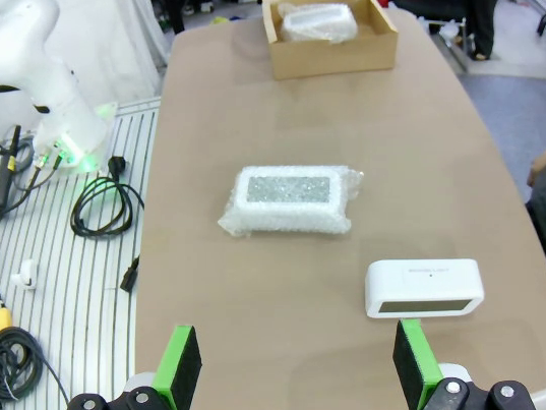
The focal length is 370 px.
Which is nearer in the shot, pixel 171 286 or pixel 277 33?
pixel 171 286

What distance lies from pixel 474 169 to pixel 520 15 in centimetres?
327.3

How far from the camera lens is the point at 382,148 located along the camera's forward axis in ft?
1.890

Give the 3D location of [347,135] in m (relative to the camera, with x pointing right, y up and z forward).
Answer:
(0.121, 0.115, 0.598)

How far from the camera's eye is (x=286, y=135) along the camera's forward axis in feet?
2.005

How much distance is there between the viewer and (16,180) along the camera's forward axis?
0.818m

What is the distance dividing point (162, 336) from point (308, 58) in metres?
0.533

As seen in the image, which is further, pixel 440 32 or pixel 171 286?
pixel 440 32

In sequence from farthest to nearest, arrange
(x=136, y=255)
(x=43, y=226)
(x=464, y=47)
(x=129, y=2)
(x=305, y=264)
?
(x=464, y=47) > (x=129, y=2) > (x=43, y=226) > (x=136, y=255) > (x=305, y=264)

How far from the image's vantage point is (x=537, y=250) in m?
0.449

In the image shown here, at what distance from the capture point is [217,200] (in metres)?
0.553

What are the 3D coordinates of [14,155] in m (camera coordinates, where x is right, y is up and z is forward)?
(-0.696, 0.144, 0.824)

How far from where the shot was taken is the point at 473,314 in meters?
0.415

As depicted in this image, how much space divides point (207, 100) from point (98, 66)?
1467 mm

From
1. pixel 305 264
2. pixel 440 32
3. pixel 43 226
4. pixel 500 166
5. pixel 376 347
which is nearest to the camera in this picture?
pixel 376 347

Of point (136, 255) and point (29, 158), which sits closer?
point (136, 255)

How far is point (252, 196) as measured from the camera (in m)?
0.484

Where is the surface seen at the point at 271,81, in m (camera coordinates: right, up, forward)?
(-0.004, 0.239, 0.694)

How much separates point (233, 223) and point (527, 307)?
42.1 cm

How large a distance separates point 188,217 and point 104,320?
10.68 inches

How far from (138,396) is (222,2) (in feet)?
10.292

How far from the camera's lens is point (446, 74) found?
0.671 meters

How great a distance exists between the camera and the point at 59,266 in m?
0.679
